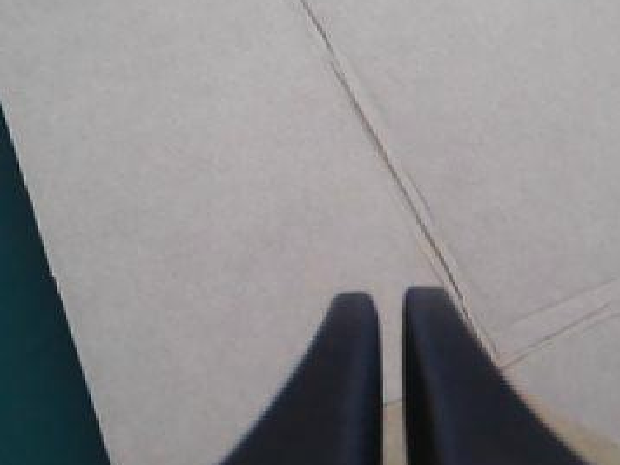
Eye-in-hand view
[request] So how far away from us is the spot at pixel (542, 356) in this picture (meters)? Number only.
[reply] 0.237
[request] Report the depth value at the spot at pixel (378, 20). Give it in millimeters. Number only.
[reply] 291
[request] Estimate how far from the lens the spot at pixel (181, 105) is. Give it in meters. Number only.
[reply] 0.285
